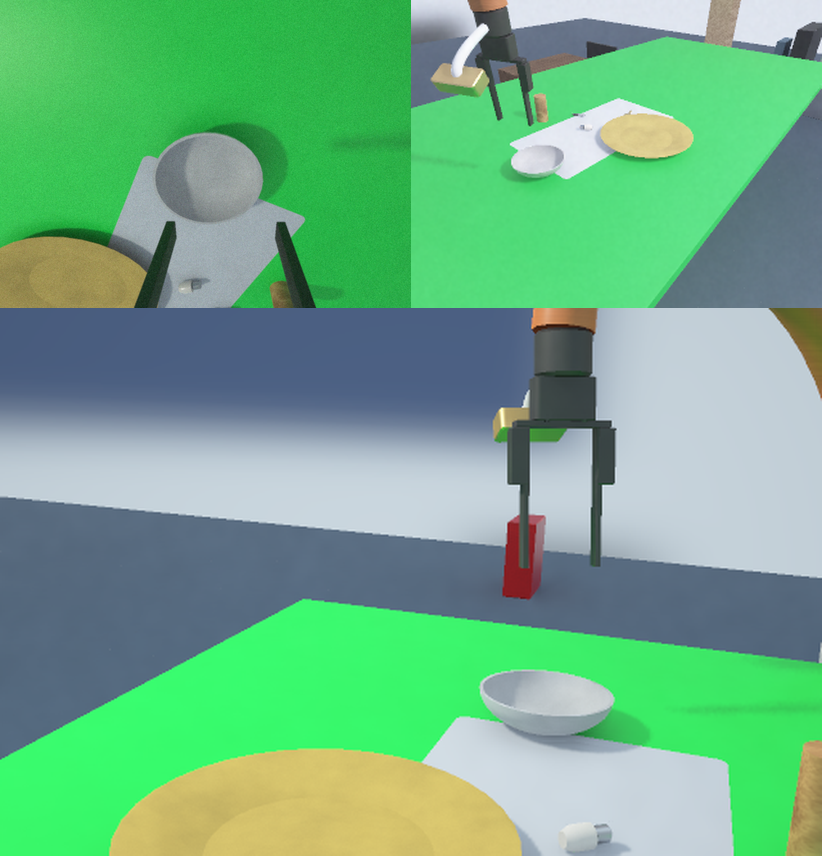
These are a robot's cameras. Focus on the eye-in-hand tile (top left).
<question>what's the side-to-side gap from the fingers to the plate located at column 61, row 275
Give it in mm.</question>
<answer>left by 249 mm</answer>
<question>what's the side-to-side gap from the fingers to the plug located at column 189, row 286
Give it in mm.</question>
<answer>left by 57 mm</answer>
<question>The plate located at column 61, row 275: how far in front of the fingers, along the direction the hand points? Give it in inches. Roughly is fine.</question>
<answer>6 in</answer>
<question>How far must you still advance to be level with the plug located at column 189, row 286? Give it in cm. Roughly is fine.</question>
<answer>15 cm</answer>
